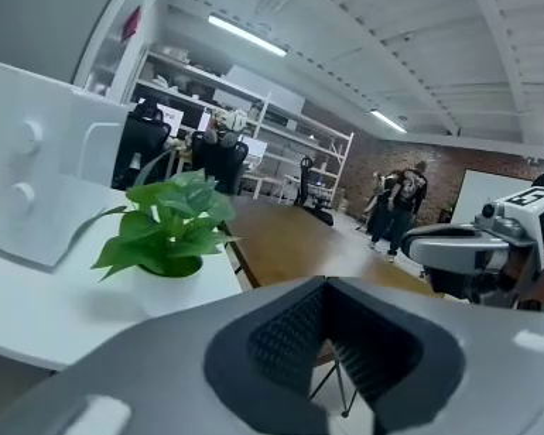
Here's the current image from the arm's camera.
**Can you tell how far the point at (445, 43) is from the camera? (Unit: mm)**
About 1394 mm from the camera.

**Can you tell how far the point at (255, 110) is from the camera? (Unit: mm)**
About 3245 mm from the camera.

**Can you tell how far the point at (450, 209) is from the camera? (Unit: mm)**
About 3373 mm from the camera.

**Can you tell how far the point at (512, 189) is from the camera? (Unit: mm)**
About 1645 mm from the camera.

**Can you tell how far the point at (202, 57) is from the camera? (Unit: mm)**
About 3598 mm from the camera.

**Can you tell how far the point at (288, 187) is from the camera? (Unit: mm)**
About 4101 mm from the camera.

